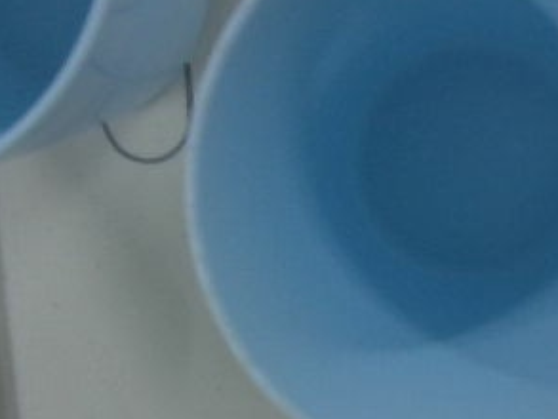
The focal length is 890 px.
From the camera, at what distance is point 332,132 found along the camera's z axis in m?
0.173

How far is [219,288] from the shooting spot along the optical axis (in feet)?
0.375

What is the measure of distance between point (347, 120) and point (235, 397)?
2.73 inches

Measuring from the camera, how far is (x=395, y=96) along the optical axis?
18.6 cm

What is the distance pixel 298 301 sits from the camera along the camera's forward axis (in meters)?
0.137

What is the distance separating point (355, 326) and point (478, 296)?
0.040 metres

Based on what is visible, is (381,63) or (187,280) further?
(187,280)

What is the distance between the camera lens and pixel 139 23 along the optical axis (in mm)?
131

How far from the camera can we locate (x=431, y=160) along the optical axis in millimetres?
187

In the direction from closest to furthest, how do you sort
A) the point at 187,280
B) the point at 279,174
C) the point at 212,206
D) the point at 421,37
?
the point at 212,206, the point at 279,174, the point at 421,37, the point at 187,280

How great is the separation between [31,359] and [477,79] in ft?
0.390

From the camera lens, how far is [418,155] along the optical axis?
7.36 inches

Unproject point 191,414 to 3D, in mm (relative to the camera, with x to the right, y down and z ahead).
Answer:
(-20, 47, 205)

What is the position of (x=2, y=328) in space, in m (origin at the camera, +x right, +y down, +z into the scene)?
(-0.063, 0.028, 0.209)

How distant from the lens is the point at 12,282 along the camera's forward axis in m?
0.208

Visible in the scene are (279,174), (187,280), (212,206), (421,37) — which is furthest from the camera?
(187,280)

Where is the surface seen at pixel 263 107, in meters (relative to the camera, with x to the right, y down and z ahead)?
(-0.002, -0.015, 0.130)

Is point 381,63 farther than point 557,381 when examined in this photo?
Yes

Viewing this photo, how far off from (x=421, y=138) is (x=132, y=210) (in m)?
0.066

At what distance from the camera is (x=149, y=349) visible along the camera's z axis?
20.5 centimetres

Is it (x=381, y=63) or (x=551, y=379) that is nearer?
(x=551, y=379)

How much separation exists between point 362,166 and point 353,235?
17 mm

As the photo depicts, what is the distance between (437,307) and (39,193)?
9.3cm
